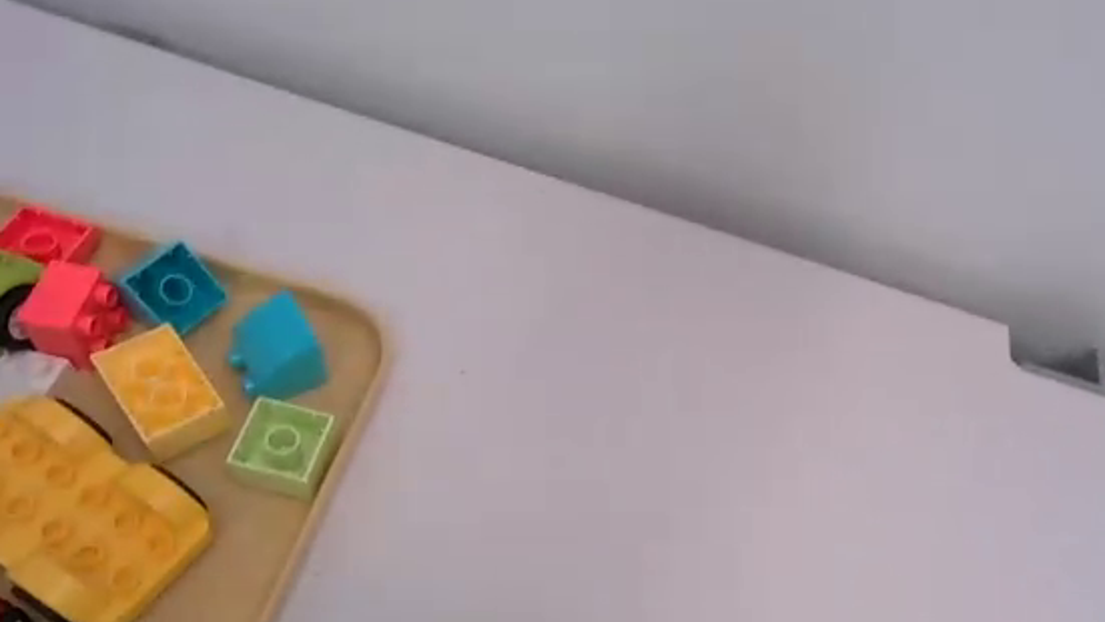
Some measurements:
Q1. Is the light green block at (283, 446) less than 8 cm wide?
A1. Yes

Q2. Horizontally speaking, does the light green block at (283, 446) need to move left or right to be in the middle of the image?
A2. Right

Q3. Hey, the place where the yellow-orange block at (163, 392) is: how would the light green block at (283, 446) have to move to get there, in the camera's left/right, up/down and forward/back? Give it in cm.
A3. Left: 4.6 cm, up: 2.2 cm, back: 0.8 cm

